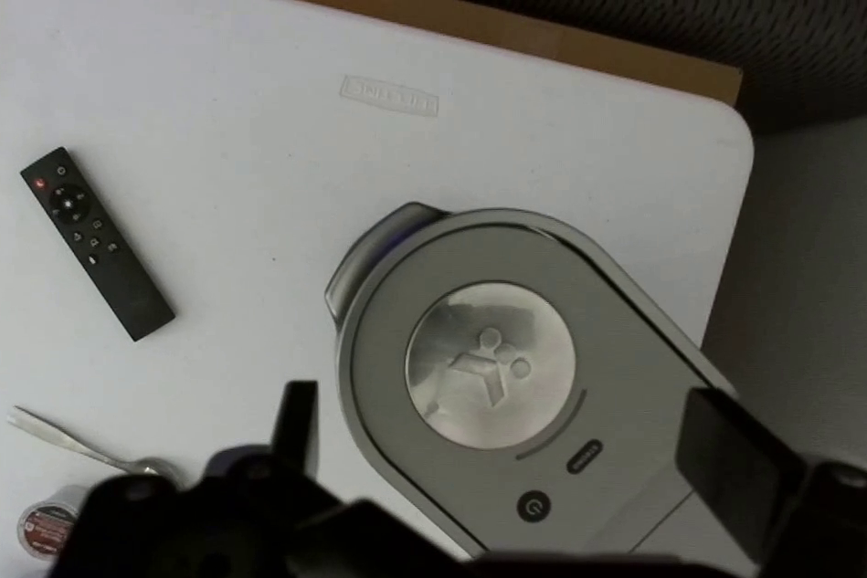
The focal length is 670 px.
<question>Dragging the remote to the right in the image: toward the centre or away from the centre?</question>
<answer>toward the centre</answer>
<question>Scanning the photo from its left edge to its right, does the centre come after or before the remote?</question>
<answer>after</answer>
